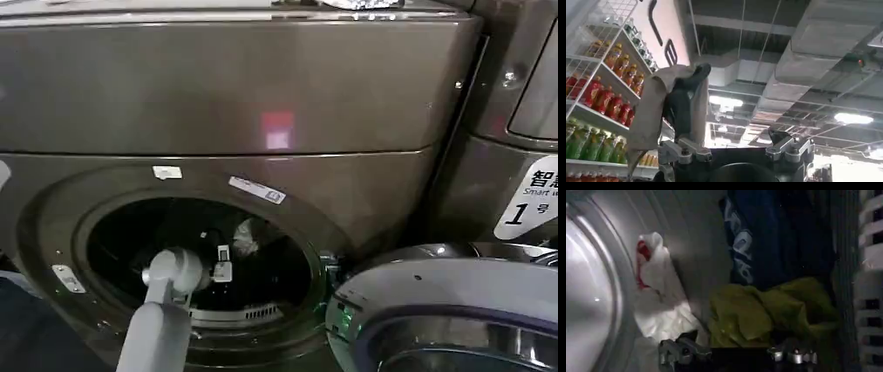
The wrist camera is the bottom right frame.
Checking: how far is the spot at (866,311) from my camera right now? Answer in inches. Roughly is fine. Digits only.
4
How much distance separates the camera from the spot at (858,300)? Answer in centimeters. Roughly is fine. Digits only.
11
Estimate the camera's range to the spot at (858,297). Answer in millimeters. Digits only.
113
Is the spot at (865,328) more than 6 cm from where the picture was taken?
Yes.
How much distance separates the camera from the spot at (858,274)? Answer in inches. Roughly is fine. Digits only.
4
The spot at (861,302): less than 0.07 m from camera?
No.
